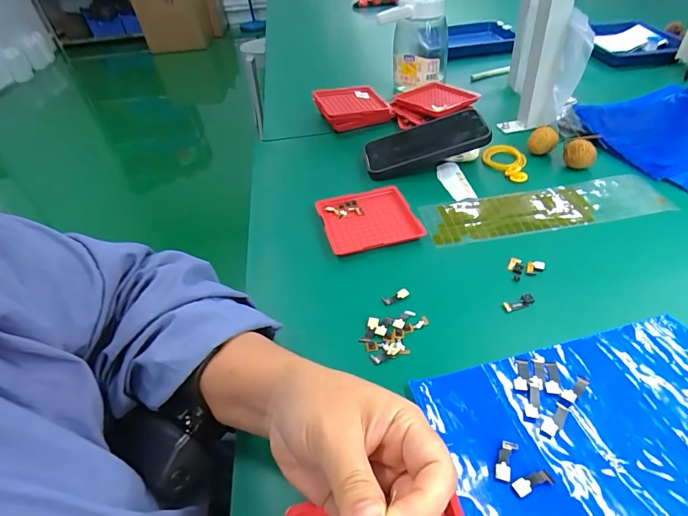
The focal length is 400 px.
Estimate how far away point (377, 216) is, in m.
0.435
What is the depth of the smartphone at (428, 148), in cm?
51.8
